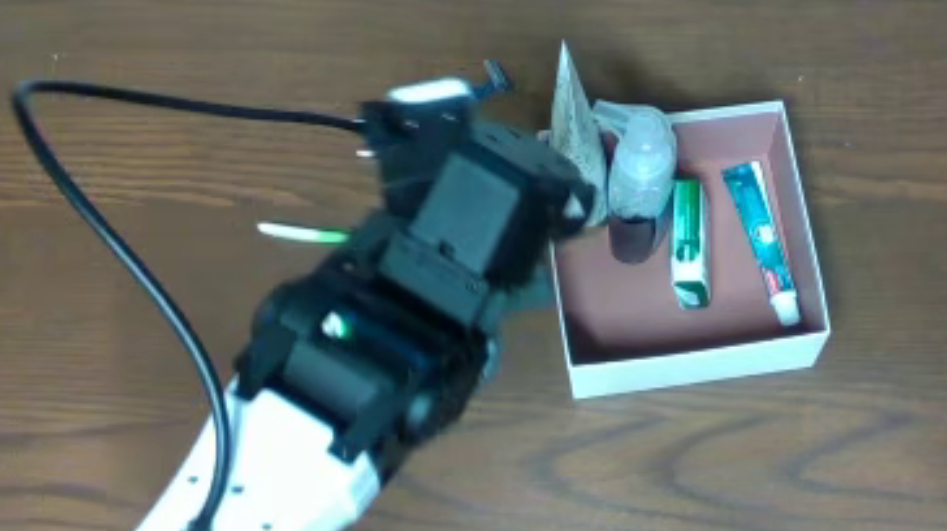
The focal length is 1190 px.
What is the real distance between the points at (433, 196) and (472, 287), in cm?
4.2
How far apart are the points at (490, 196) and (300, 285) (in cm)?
8.8
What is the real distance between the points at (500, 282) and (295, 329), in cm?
9.8
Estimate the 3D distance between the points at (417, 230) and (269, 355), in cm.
8.5
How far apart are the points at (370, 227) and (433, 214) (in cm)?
13.3
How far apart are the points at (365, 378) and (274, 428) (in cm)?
3.9
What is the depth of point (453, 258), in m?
0.510
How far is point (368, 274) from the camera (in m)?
0.642
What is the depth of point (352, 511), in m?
0.472
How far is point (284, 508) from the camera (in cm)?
44.5
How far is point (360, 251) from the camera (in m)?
0.636
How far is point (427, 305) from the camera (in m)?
0.518
